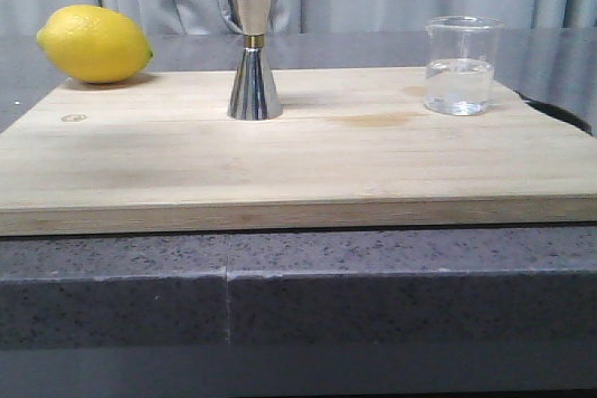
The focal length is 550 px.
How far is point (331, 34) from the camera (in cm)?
85.0
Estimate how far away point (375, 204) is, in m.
0.268
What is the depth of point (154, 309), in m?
0.249
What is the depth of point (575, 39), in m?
0.831
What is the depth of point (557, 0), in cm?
80.8
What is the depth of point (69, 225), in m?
0.267
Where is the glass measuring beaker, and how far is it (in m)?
(456, 84), 0.373 m
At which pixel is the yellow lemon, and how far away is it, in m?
(92, 44), 0.437 m
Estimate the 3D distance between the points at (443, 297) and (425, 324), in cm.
1.6
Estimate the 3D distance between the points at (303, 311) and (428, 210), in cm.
8.0
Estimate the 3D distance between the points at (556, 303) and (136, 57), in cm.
35.2
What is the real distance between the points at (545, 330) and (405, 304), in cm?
6.7
